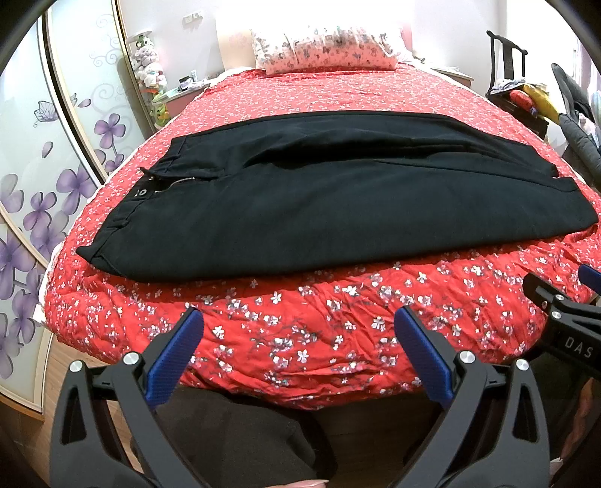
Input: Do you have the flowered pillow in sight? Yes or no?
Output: Yes.
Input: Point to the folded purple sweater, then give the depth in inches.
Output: No folded purple sweater visible.
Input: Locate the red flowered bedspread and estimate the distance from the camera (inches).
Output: column 338, row 319, 6.4 inches
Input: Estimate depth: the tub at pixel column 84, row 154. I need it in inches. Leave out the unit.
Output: Not in frame.
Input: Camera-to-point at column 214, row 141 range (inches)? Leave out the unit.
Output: 16.1
